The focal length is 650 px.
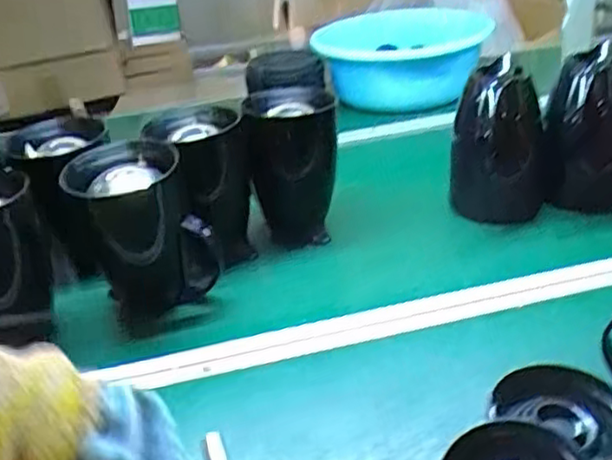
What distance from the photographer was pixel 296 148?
36.11 inches

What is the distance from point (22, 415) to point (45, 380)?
0.062 feet

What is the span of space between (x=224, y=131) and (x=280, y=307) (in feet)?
0.79

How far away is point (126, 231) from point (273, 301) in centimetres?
21.4

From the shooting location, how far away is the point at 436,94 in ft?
4.52

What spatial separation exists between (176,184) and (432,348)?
381 millimetres

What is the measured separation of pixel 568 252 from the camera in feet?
3.07

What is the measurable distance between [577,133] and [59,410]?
2.785 ft

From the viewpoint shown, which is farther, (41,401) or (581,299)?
(581,299)

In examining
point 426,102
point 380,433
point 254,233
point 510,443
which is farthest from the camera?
point 426,102

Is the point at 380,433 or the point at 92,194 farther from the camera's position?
the point at 92,194

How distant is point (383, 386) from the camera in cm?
65.9

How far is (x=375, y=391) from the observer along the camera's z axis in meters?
0.66

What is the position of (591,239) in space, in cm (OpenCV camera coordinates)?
(40.7, 1.3, 93.2)

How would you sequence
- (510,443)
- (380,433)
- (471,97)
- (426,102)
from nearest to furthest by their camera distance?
(510,443), (380,433), (471,97), (426,102)

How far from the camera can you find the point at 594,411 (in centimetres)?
58.0

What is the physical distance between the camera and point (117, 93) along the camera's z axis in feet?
6.96

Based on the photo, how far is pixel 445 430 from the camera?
23.63 inches

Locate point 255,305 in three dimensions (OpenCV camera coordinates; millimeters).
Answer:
(-65, 96, 841)

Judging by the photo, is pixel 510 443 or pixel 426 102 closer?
pixel 510 443

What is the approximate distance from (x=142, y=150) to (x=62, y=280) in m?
0.19

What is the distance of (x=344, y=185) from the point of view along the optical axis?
3.169ft

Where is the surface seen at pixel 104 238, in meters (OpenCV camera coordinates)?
(-0.237, 0.010, 0.769)
